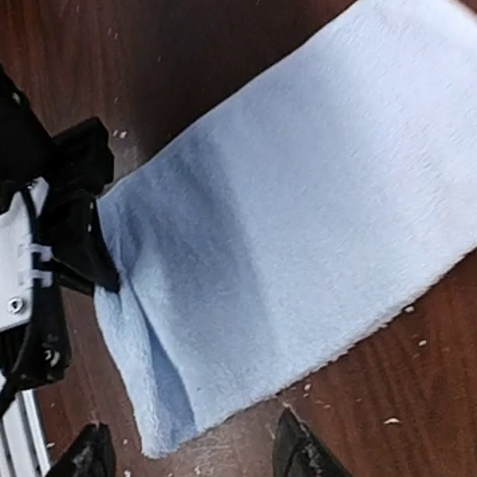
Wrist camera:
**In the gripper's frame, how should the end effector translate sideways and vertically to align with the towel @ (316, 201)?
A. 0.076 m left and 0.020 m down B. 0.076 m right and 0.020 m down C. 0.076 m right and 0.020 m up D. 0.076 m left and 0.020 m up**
B

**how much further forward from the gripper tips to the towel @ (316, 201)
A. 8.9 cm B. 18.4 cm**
B

